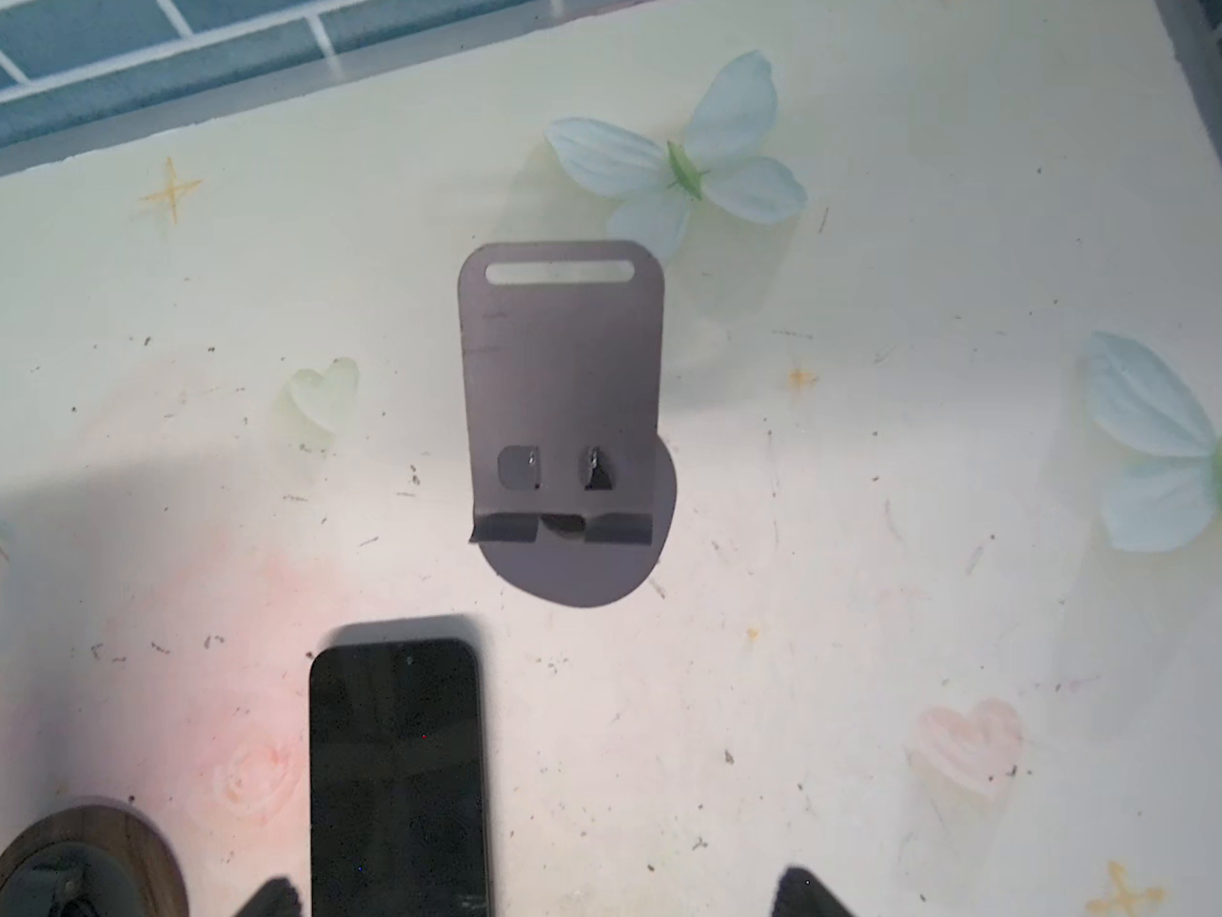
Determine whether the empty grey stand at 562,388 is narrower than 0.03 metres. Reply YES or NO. NO.
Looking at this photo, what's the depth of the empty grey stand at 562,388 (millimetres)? Somewhere near 198 millimetres.
